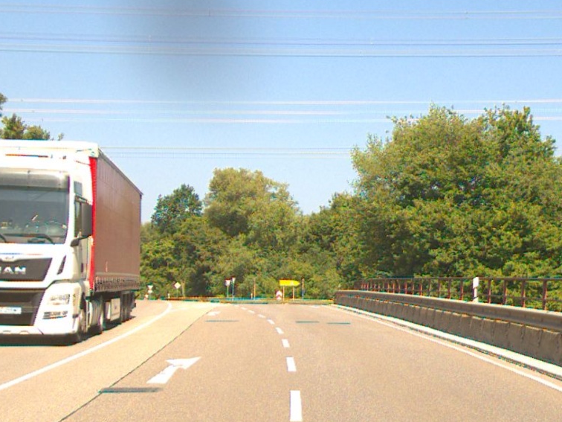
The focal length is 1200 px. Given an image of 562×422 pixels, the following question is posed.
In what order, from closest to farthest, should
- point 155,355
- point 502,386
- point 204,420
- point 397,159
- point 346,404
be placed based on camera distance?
1. point 204,420
2. point 346,404
3. point 502,386
4. point 155,355
5. point 397,159

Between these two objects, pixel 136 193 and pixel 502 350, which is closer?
pixel 502 350

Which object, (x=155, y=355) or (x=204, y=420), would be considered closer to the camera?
(x=204, y=420)

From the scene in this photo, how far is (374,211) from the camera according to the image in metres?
64.2

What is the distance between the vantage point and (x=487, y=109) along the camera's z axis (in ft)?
216

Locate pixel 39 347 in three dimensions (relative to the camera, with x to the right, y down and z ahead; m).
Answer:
(-4.59, 2.49, 23.43)

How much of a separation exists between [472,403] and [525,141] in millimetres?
54836

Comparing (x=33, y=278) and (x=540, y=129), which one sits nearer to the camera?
(x=33, y=278)

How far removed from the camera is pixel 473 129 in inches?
2564

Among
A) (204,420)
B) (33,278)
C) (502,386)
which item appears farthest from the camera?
(33,278)

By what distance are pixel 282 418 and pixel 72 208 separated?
1497cm

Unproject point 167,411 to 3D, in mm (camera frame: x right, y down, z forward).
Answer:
(-1185, 2010, 12738)

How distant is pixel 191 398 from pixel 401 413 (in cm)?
281

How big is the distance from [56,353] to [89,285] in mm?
4503

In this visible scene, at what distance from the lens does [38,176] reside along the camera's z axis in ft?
81.5

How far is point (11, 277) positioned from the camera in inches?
966

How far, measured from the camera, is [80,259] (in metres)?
24.7

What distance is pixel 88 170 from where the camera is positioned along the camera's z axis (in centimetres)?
2684

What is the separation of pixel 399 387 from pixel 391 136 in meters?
56.3

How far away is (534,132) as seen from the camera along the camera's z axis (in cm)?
6755

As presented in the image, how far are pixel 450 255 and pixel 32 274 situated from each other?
38.3 metres

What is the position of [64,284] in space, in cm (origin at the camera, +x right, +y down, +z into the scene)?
(-430, 142, 2453)

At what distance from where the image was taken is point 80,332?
2547cm
